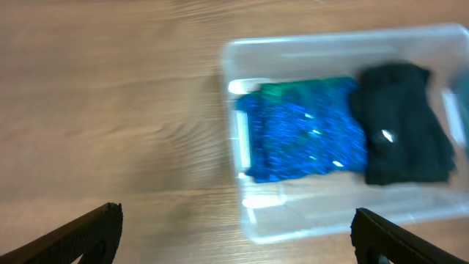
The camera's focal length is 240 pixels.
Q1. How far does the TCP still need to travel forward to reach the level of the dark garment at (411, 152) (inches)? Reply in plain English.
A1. 10.3 in ahead.

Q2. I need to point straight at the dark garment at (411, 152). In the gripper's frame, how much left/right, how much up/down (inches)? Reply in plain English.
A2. It's 11.3 in right and 5.0 in down.

